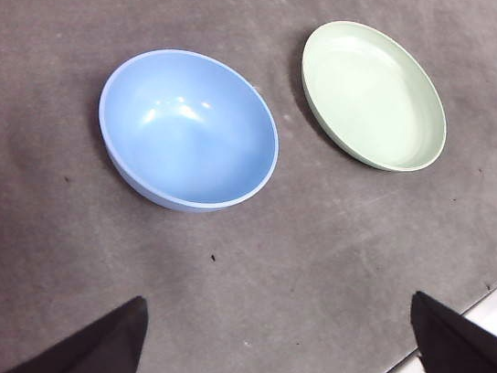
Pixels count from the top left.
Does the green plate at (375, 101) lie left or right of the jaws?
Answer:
Right, no doubt.
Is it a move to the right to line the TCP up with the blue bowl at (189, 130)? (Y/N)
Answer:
N
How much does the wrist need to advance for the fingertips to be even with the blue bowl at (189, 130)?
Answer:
The blue bowl at (189, 130) is 25.7 centimeters ahead.
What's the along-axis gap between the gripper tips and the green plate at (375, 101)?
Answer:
Roughly 41.4 centimeters.
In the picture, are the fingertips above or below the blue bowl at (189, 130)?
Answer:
In the picture, the fingertips are below the blue bowl at (189, 130).
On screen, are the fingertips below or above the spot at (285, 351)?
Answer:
In the photo, the fingertips are above the spot at (285, 351).
